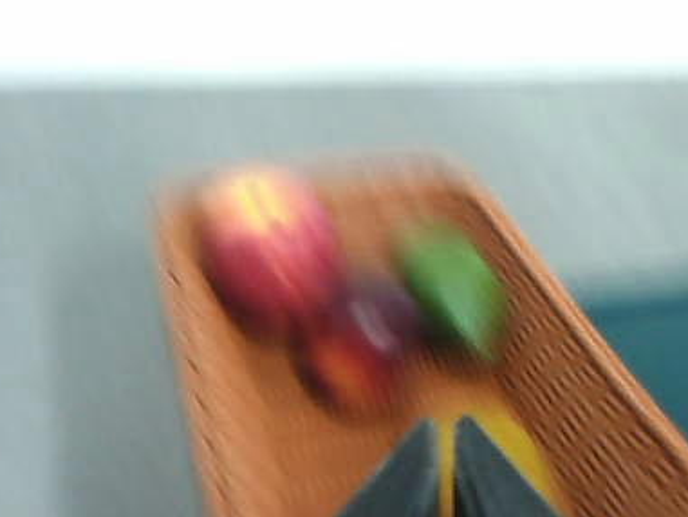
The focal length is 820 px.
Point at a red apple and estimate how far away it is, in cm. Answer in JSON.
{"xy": [275, 266], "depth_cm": 41.3}
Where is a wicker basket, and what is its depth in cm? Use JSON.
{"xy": [282, 461], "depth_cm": 38.1}
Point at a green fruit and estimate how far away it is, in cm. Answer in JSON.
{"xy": [455, 288], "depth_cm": 42.9}
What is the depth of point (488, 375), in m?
0.45
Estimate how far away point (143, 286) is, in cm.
49.2
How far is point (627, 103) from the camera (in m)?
0.83
